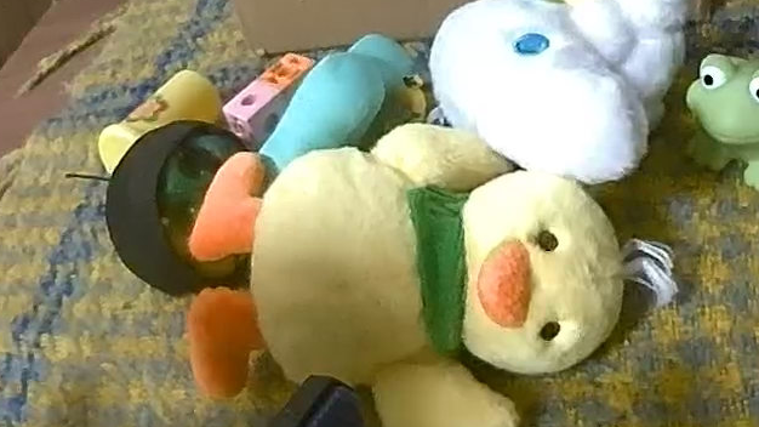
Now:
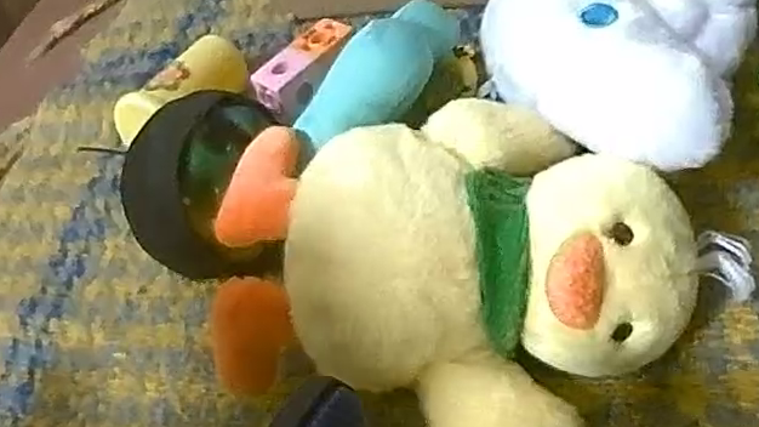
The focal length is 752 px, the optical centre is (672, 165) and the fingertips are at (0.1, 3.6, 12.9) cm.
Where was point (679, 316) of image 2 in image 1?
[604, 316]
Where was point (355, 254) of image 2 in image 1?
[313, 264]
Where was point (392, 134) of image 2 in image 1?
[344, 156]
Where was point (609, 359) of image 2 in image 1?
[539, 357]
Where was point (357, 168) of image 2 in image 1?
[313, 186]
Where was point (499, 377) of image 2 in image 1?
[444, 375]
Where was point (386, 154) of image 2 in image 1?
[338, 174]
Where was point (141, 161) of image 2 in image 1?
[123, 186]
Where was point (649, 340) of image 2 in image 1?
[575, 338]
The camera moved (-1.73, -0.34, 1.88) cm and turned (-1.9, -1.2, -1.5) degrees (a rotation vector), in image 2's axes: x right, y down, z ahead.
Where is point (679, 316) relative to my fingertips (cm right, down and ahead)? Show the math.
Same point in image 1: (604, 316)
Lens distortion: small
Corrected for the turn = (604, 316) rotated by (1.9, 1.2, 1.5) degrees = (617, 288)
Parallax in x = 617 - 679 = -62 px
Pixels from centre = 617 - 672 = -55 px
Depth = (focal length × move right - pixels from centre × move ahead) / parallax = (752 × (-1.73) - (-55) × 1.88) / (-62) = (-1300.96 - (-103.4)) / (-62) = -1197.56 / (-62) = 19.3 cm
Right of the camera = (x - centre x) × depth / focal length = (679 - 672) × 19.3 / 752 = 0.2 cm
Down from the camera = (y - centre y) × depth / focal length = (316 - 165) × 19.3 / 752 = 3.9 cm
Offset = (right, down, depth) - fingertips = (0.2, 3.9, 19.3) - (0.1, 3.6, 12.9) = (0.1, 0.3, 6.4) cm
Between the fingers? no
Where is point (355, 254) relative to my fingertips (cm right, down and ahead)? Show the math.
Same point in image 1: (313, 264)
Lens distortion: too large to triangulate
Estimated depth ≈ 16.3 cm
Right of the camera ≈ -7.4 cm
Down from the camera ≈ 2.1 cm
Offset = (right, down, depth) - fingertips = (-7.4, 2.1, 16.3) - (0.1, 3.6, 12.9) = (-7.5, -1.5, 3.4) cm
Between the fingers? no
